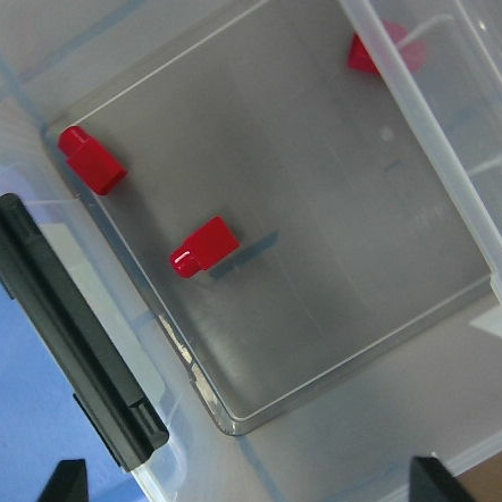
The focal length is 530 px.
Query: How far is the red block seen at x=95, y=165 beyond where the jaws currently end, along the gripper axis?
Result: about 11.4 in
Query: In the gripper frame, what's the up/down move from the current aim to the red block seen at x=95, y=165?
Result: up: 4.7 in
Query: Find the left/right offset of the red block seen at x=95, y=165 relative to the tips of the gripper.
Result: left: 4.2 in
